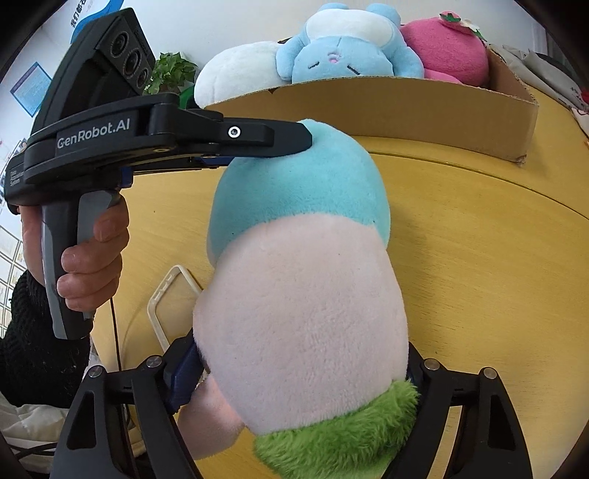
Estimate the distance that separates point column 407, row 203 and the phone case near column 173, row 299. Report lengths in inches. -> About 10.7 inches apart.
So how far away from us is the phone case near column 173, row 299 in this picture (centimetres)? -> Looks like 24.0 centimetres.
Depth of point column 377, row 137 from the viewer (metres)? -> That's 0.228 metres.
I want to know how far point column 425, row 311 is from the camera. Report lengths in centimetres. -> Maybe 13.8 centimetres.
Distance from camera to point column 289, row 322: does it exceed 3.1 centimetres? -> yep
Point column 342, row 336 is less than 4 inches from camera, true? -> yep
